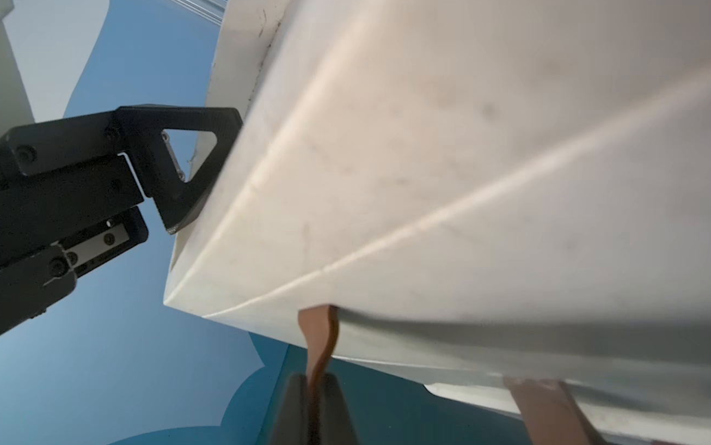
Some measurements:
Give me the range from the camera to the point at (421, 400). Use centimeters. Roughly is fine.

around 37 cm

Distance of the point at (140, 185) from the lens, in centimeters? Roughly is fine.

around 17 cm

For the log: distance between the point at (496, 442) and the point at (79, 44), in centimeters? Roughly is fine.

around 74 cm

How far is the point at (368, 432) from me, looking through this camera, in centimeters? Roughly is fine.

around 42 cm

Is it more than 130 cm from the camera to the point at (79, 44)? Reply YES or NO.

NO

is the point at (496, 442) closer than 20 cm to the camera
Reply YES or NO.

NO

